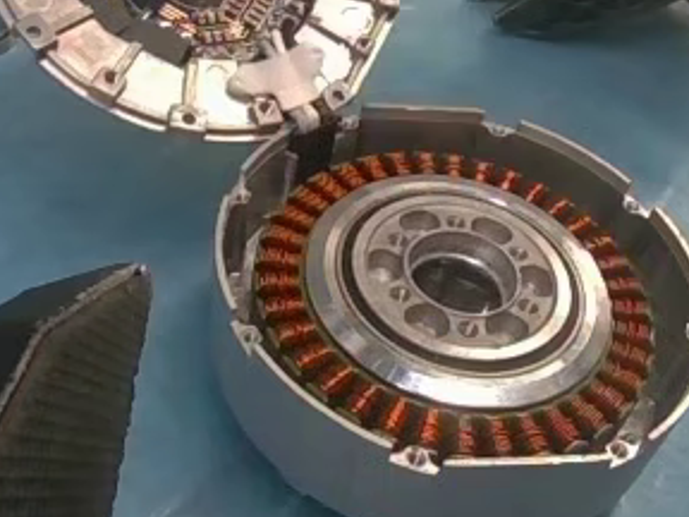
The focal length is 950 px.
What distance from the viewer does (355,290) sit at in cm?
17.3

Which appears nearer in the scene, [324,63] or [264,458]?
[264,458]

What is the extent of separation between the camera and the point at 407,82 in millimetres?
272

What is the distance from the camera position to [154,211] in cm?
21.9

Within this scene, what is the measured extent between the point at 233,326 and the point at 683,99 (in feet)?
0.627

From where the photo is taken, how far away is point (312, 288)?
0.565ft

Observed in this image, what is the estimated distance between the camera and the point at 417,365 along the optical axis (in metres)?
0.163

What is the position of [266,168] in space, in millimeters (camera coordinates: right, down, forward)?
(-16, -18, 190)

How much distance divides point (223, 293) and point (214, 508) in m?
0.041

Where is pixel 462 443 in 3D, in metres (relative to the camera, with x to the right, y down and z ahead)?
(0.020, 0.030, 0.157)

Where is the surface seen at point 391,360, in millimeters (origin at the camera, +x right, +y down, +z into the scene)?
(8, 17, 164)

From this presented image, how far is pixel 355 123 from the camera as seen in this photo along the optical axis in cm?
20.0

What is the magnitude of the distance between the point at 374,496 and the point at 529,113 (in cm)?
15.1

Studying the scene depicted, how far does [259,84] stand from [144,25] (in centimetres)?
2.7

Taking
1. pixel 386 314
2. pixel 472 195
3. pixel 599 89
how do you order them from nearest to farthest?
pixel 386 314 → pixel 472 195 → pixel 599 89

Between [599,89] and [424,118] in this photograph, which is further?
[599,89]

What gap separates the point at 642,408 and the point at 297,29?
10.6 centimetres

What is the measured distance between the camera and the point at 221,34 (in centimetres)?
20.0

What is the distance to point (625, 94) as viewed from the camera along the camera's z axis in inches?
11.29

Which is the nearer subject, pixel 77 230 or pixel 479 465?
pixel 479 465

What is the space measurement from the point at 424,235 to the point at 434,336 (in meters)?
0.023

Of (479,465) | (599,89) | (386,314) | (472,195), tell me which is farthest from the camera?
(599,89)

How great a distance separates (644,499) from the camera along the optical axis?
18.8 cm
